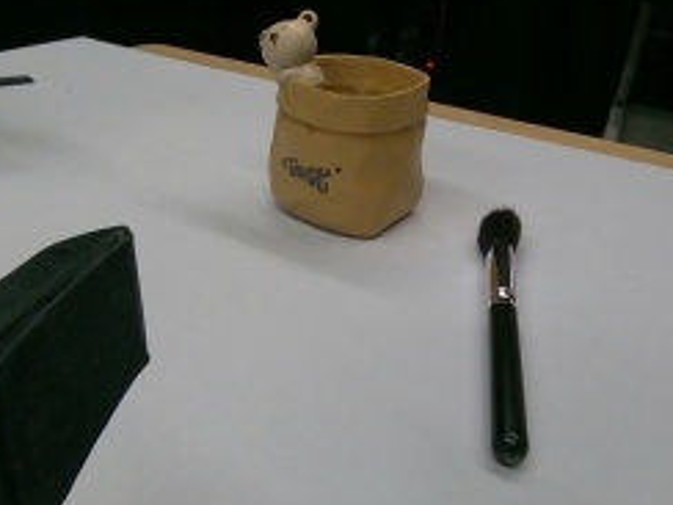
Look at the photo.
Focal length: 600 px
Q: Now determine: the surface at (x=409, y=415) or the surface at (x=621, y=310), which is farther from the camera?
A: surface at (x=621, y=310)
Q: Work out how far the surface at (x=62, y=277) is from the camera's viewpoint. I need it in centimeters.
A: 7.5
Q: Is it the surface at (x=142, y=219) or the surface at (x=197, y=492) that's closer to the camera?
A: surface at (x=197, y=492)
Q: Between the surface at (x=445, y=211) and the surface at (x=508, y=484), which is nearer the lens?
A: surface at (x=508, y=484)
